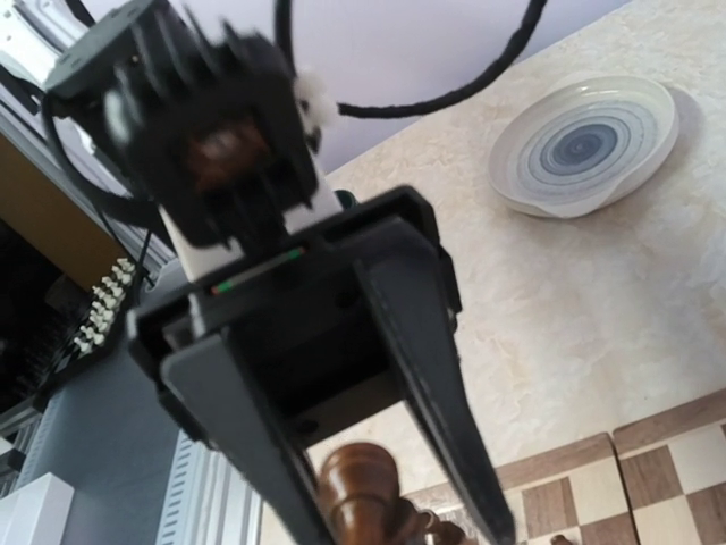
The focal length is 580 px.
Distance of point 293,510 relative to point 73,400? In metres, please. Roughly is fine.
About 0.83 metres.
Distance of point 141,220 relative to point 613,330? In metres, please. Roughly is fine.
About 0.31 metres.
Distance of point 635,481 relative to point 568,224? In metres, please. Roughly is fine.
About 0.25 metres.
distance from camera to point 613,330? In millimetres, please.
About 384 millimetres.
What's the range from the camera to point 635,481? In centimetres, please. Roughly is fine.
About 28 centimetres.
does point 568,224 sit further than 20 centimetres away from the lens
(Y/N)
Y.
